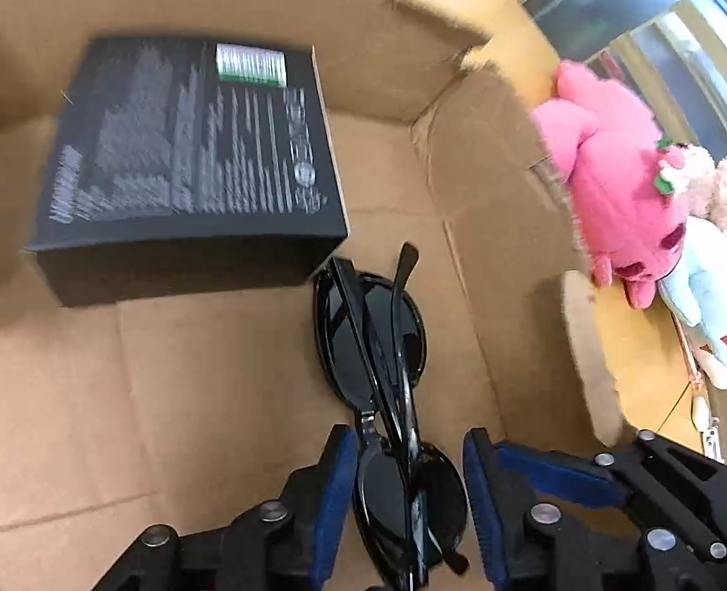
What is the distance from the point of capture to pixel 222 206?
0.357 ft

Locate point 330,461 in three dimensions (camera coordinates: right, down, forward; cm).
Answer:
(-0.9, 4.2, 9.5)

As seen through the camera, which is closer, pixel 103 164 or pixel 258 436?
pixel 103 164

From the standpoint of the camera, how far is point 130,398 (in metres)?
0.118

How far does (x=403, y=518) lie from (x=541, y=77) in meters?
0.523

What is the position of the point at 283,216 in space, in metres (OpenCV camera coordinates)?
(-0.025, -0.024, 0.118)

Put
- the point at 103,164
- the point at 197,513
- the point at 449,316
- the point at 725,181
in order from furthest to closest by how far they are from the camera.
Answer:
the point at 725,181 → the point at 449,316 → the point at 197,513 → the point at 103,164

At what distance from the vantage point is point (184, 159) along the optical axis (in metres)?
0.107

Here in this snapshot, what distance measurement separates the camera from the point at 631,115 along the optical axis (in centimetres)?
31.7

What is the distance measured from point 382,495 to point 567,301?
0.361ft

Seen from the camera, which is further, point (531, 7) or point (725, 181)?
point (531, 7)

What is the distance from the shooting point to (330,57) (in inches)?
6.51

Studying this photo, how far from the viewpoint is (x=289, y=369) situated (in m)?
0.150

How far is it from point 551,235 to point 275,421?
14.2 centimetres

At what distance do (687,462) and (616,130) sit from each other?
29.0 centimetres

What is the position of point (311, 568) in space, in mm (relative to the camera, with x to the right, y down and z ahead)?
(-11, 51, 62)

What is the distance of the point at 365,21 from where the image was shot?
15.0 cm

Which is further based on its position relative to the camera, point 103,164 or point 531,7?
point 531,7

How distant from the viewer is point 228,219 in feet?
0.357

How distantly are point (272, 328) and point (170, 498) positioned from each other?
7.6 centimetres

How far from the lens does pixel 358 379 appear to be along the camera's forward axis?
15.5 centimetres

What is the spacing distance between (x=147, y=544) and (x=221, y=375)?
7.9 centimetres

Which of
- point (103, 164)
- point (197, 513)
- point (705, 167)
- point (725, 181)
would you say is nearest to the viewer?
point (103, 164)
